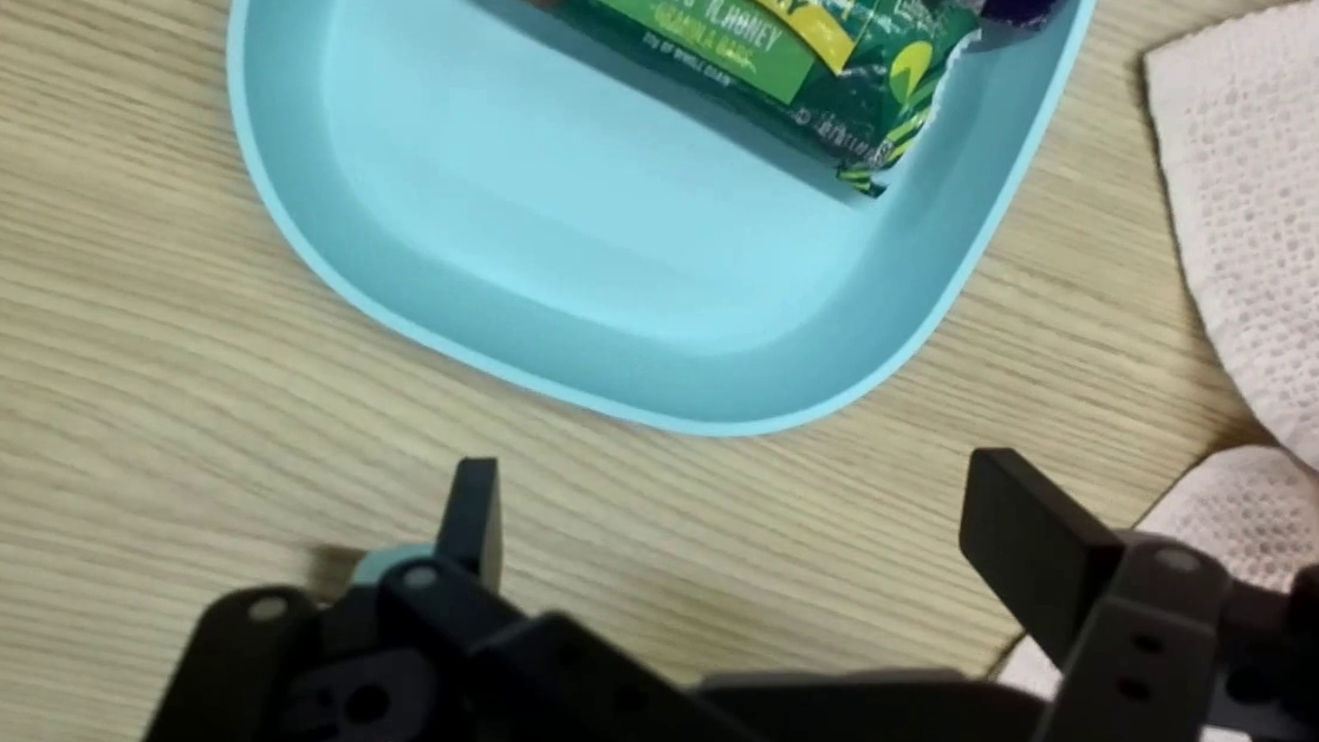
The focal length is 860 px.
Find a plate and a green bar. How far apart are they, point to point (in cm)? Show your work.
Plate: pixel (610, 222), depth ≈ 23.5 cm
Green bar: pixel (722, 38), depth ≈ 19.8 cm
Offset in the image plane ≈ 4.3 cm
Depth offset = 23.5 − 19.8 = 3.7 cm
Straight-line distance = √(offset in the image plane² + depth offset²) = √(4.3² + 3.7²) = 5.7 cm
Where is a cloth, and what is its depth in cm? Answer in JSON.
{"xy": [1242, 199], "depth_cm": 25.0}
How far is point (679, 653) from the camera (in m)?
0.270
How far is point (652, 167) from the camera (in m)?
0.233
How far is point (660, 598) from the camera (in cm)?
26.4
